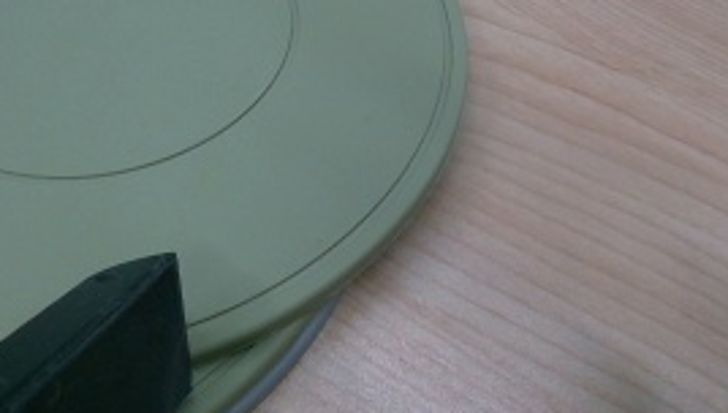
* **pixel x=368, y=411 distance from viewpoint (cm):** 10.9
* **camera-to-top plate at x=115, y=112 distance (cm):** 11.0
* **distance from camera to pixel x=416, y=104 (cm):** 11.5
* **pixel x=88, y=218 camera depth (cm):** 10.1
* **distance the top plate at x=115, y=112 to pixel x=476, y=354 (cm):** 8.1
